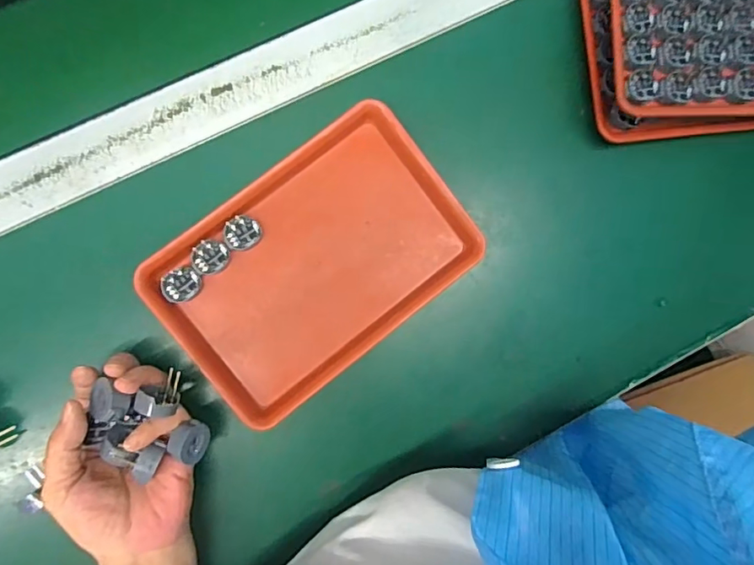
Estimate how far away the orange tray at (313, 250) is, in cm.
39.5
